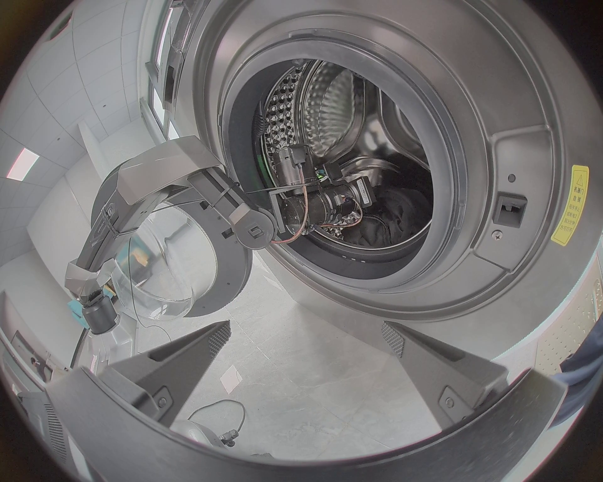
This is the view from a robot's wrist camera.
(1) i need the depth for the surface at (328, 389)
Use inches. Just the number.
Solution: 13.9
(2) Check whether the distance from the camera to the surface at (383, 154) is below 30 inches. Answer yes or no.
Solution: yes
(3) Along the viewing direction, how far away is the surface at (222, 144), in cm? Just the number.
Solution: 21.6
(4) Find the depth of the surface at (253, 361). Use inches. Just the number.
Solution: 19.6
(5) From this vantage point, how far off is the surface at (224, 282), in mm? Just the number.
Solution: 389
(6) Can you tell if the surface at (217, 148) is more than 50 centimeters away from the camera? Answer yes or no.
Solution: no
